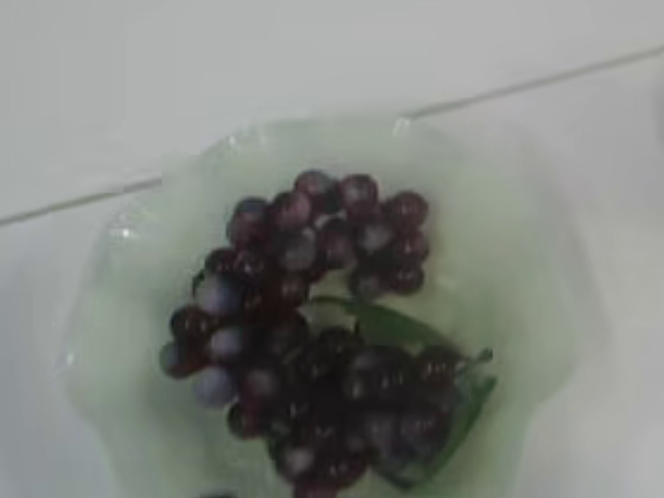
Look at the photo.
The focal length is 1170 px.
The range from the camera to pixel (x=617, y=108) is 603 millimeters.
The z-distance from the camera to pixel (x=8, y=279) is 613 millimeters.
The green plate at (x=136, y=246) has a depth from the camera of 556 millimeters.
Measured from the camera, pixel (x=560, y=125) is 604 millimeters away.
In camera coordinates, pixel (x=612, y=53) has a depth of 619 millimeters.
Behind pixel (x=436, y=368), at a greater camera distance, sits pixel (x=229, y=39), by 176 millimeters.
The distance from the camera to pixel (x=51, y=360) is 589 millimeters.
